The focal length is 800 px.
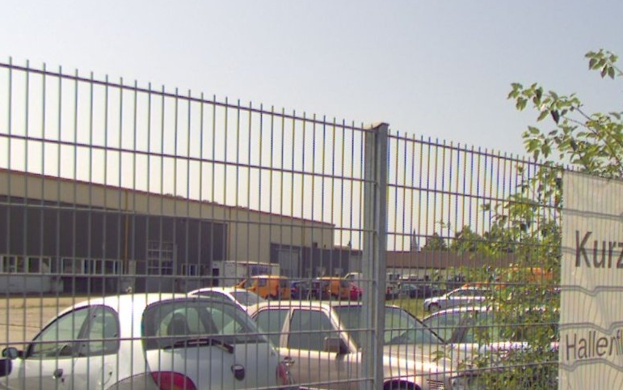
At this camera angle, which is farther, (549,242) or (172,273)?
(549,242)

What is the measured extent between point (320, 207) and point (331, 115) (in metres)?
0.36

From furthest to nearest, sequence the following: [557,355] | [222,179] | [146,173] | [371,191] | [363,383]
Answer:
[363,383] → [557,355] → [371,191] → [222,179] → [146,173]

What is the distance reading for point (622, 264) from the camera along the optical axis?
474cm

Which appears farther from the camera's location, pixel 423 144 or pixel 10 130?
pixel 423 144

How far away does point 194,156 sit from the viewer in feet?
9.16

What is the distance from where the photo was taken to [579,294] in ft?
14.5

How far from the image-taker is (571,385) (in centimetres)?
433

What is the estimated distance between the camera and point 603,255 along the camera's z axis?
15.1 ft

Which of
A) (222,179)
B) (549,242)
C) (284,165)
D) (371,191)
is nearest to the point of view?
(222,179)

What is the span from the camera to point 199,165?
9.16ft

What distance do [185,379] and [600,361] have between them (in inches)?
109

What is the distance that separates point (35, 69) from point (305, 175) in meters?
1.02

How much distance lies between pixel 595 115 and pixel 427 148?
2.85m

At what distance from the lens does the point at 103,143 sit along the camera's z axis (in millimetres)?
2594

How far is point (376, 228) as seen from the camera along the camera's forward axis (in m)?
3.29

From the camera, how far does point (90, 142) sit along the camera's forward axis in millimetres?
2560

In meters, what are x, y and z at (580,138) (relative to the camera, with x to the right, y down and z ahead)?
(1.98, -0.39, 6.04)

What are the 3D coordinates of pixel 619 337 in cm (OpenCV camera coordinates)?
(178, 79, 463)

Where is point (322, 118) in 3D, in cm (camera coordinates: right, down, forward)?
(4, -29, 327)

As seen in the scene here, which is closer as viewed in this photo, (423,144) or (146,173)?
(146,173)

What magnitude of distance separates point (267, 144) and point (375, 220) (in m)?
0.59

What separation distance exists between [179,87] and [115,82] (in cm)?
28
